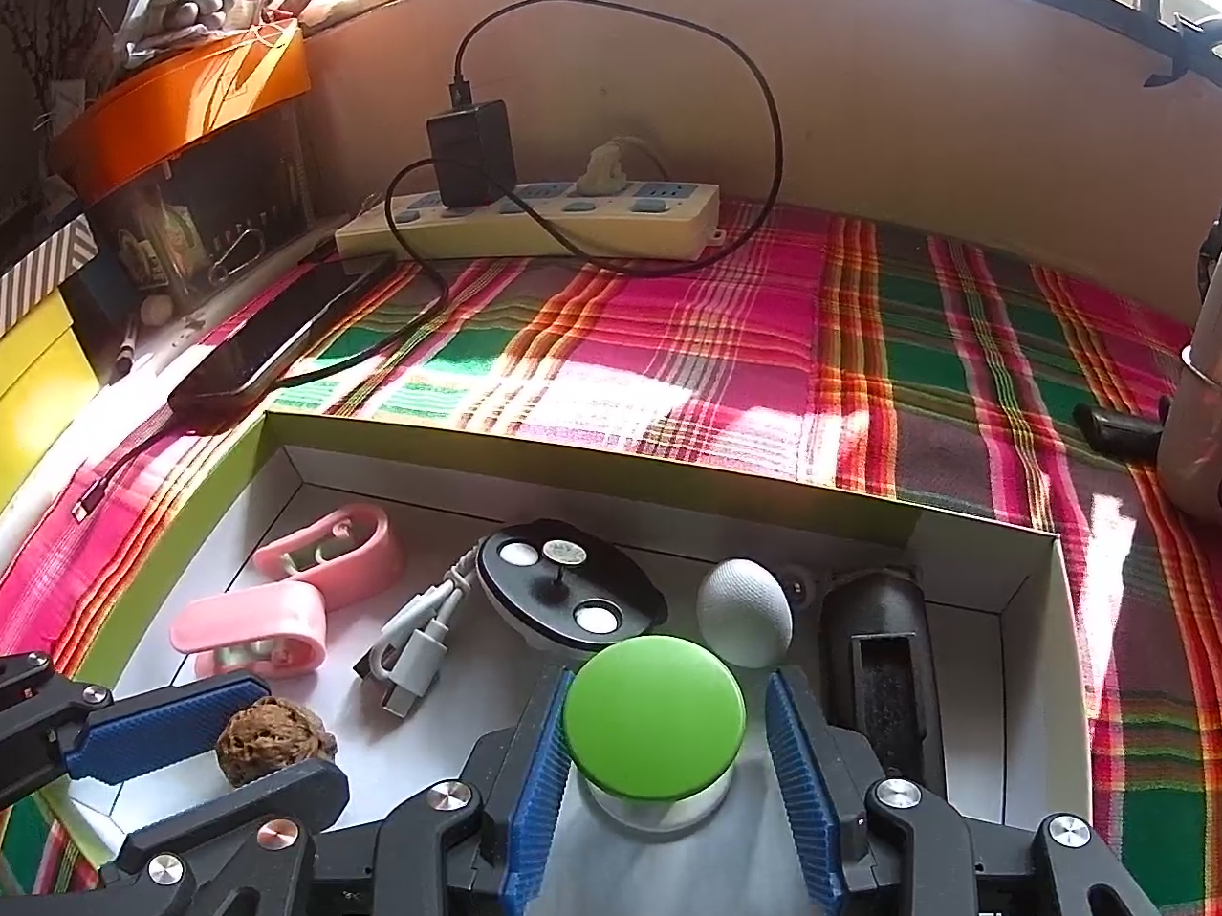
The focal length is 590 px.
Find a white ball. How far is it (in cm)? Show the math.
Location: (744, 612)
Endpoints: (744, 559), (744, 668)
Size in pixels = 668 - 559 = 109 px
Real size ≈ 2.5 cm
Depth = focal length · real size / size in pixels = 590 · 2.5 / 109 = 13.5 cm
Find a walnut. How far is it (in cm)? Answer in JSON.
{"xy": [273, 733], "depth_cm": 10.3}
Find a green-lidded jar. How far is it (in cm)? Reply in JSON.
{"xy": [655, 721], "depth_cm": 10.1}
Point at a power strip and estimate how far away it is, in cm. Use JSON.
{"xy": [620, 230], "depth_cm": 28.7}
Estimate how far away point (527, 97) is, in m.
0.344
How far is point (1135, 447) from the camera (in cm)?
19.3
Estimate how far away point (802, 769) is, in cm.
8.9
